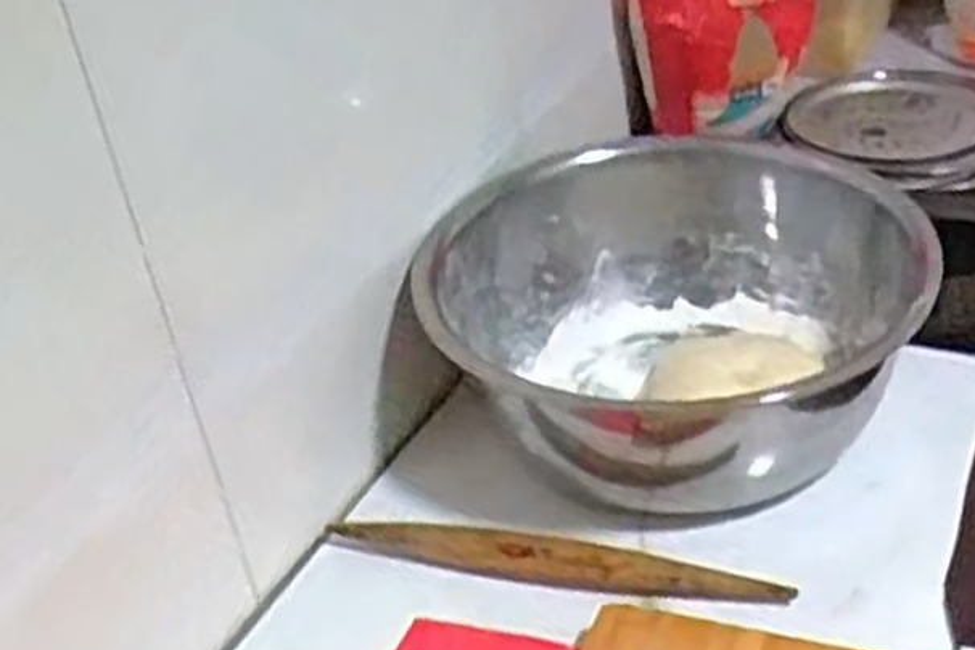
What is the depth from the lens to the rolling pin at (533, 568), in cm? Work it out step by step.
Edge pixels: (329, 530), (797, 595)
Physical size across the line of sight ≈ 33.2 cm
Apparent size = √((797 − 329)² + (595 − 530)²) = 472 px
Focal length ≈ 1280 px
Depth = focal length × physical size ÷ apparent size = 1280 × 33.2 ÷ 472 = 90.0 cm
